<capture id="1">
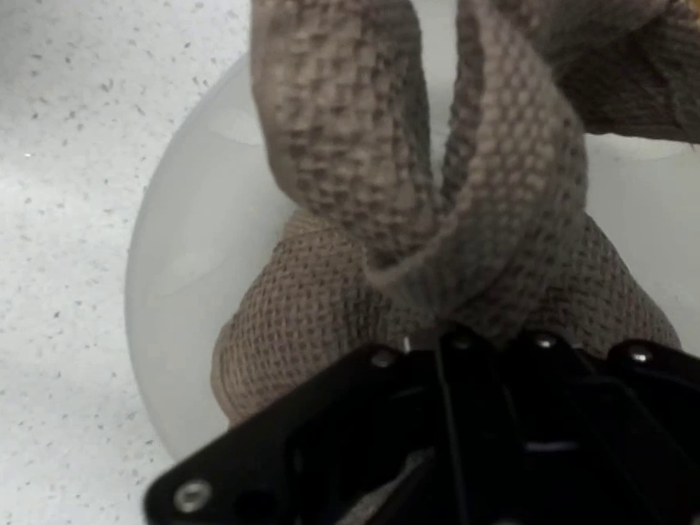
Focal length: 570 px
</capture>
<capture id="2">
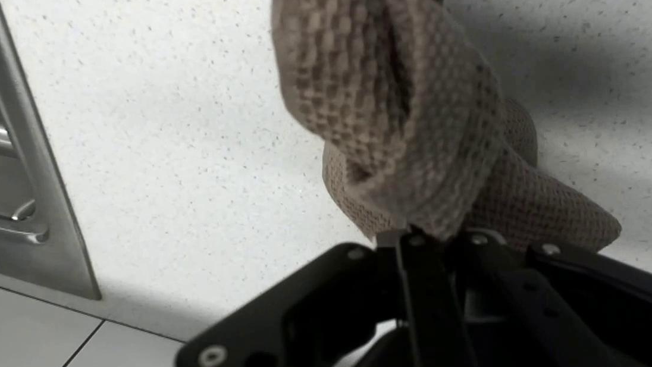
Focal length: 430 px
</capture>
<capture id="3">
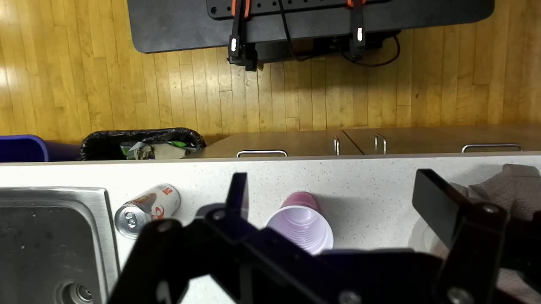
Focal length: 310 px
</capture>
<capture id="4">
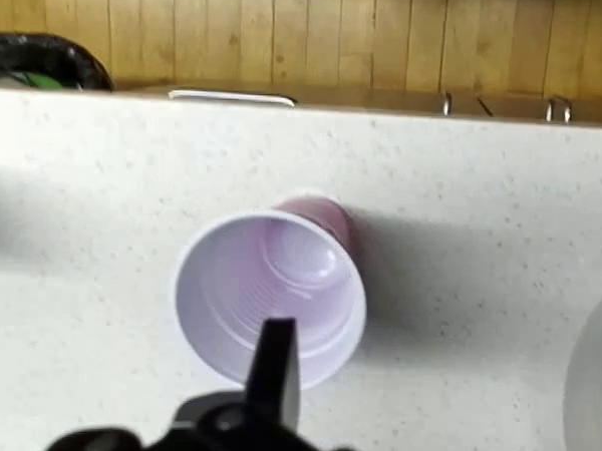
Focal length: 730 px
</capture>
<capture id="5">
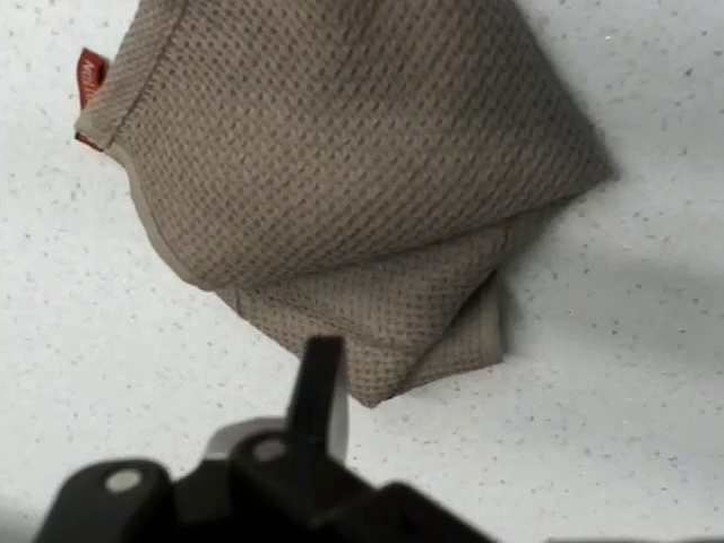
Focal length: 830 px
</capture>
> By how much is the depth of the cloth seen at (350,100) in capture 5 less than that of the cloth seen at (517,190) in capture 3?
8.9 centimetres
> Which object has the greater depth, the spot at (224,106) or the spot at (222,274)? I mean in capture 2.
the spot at (222,274)
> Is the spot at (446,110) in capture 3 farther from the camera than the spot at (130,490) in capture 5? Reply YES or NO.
YES
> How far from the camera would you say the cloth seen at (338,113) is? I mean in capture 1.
approx. 11.0 centimetres
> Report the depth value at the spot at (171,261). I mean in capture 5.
approx. 34.8 centimetres
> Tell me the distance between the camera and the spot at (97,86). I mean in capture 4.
approx. 85.7 centimetres
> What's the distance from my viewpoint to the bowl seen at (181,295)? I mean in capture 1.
approx. 18.2 centimetres
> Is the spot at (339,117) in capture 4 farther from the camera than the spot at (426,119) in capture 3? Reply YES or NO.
NO
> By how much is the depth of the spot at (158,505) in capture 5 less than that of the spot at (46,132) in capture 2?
29.7 centimetres
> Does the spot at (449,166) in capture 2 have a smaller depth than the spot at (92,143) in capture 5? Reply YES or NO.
YES
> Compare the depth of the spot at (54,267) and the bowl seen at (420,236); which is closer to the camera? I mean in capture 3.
the bowl seen at (420,236)
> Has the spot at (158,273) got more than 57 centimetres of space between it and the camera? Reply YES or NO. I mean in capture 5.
NO
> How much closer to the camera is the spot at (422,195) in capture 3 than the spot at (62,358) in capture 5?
28.1 centimetres
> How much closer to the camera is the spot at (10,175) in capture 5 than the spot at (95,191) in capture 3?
17.2 centimetres
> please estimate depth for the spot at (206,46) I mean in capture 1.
approx. 22.9 centimetres
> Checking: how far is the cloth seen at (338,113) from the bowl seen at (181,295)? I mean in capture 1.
approx. 9.6 centimetres
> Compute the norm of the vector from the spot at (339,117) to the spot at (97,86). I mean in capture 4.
approx. 50.2 centimetres
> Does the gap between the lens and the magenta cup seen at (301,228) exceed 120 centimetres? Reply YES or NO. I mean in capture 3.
NO
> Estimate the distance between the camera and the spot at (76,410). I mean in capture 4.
approx. 51.1 centimetres
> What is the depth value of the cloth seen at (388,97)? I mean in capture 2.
approx. 11.5 centimetres
